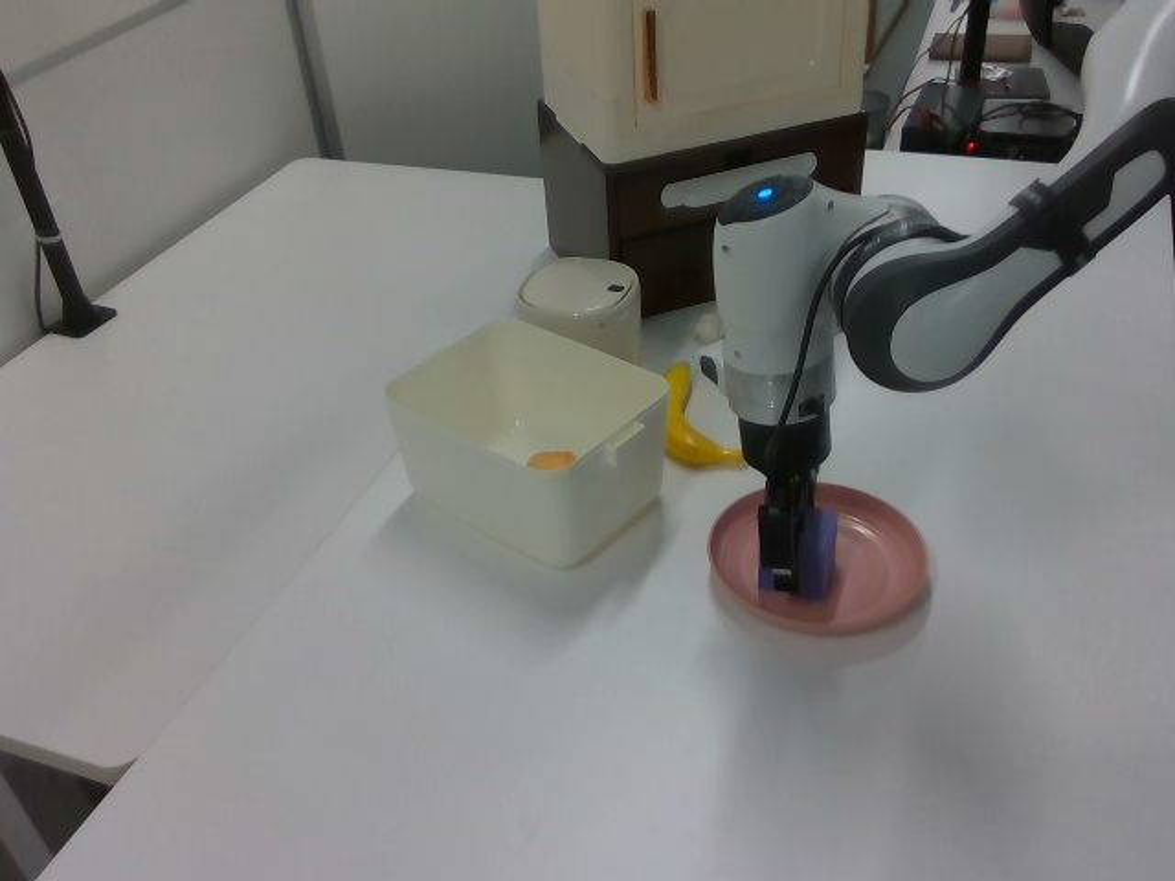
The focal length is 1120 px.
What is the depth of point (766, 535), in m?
0.91
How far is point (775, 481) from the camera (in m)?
0.91
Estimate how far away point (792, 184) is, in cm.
80.6
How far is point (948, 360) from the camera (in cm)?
74.6
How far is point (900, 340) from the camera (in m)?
0.74
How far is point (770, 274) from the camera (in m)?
0.80
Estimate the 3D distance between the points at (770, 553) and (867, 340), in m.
0.25
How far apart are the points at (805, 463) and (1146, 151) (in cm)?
33.2
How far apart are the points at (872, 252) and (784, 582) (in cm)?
30.6
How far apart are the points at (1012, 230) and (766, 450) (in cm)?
26.3
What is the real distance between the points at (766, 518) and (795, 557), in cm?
5.7
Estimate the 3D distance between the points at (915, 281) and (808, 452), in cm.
20.3
